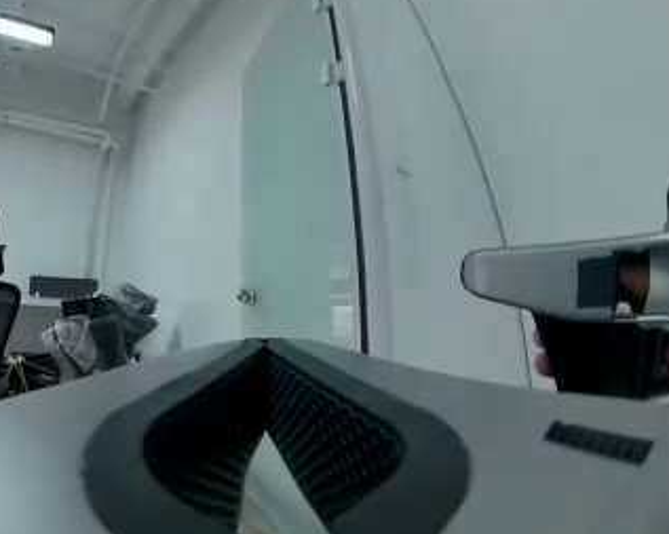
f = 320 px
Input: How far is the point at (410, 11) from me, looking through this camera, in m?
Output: 1.032 m
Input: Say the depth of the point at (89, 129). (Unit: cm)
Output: 289.4 cm
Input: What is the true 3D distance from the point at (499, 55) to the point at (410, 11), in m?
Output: 0.438 m
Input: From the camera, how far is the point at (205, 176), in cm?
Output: 202.7 cm
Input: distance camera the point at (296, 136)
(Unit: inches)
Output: 45.8 in
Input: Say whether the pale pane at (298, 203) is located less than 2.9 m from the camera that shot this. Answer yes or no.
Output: yes
